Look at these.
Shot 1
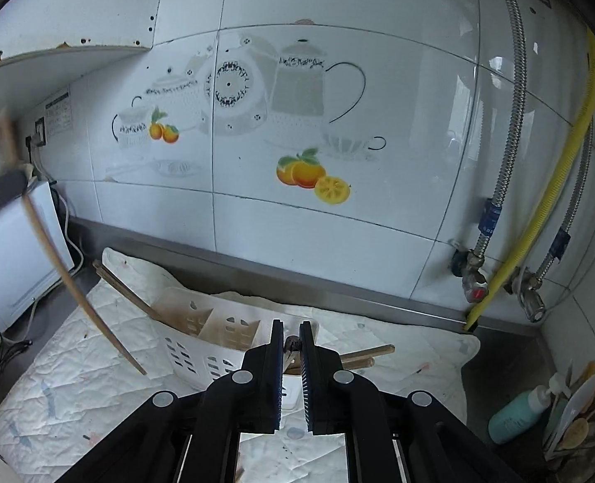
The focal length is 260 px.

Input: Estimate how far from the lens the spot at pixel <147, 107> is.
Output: Looks like 319 millimeters.
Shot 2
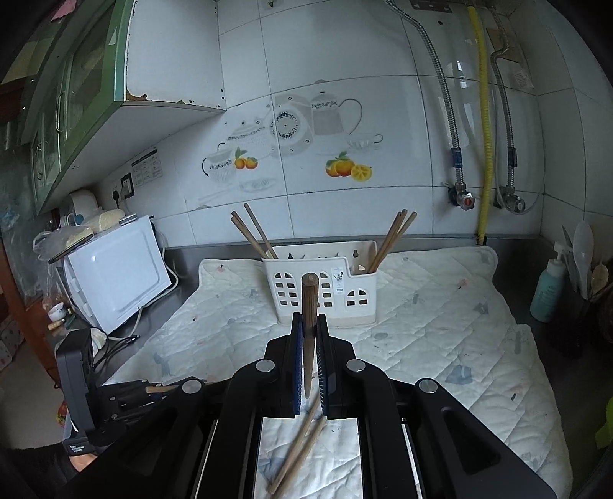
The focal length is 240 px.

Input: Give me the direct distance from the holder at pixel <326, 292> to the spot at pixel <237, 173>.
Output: Roughly 373 millimeters in a straight line.
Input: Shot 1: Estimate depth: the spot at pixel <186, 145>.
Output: Around 341 millimeters.
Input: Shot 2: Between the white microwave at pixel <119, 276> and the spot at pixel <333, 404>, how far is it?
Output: Around 679 millimeters, point to point.
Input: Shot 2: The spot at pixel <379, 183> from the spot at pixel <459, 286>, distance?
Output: My estimate is 294 millimeters.
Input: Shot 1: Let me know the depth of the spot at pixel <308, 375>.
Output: Close to 80 millimeters.
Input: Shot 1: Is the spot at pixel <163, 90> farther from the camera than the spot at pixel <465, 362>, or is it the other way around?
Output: The spot at pixel <465, 362>, I'd say.
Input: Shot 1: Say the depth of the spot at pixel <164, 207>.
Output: Close to 408 millimeters.
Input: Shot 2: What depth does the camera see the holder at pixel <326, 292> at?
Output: Looks like 396 millimeters.
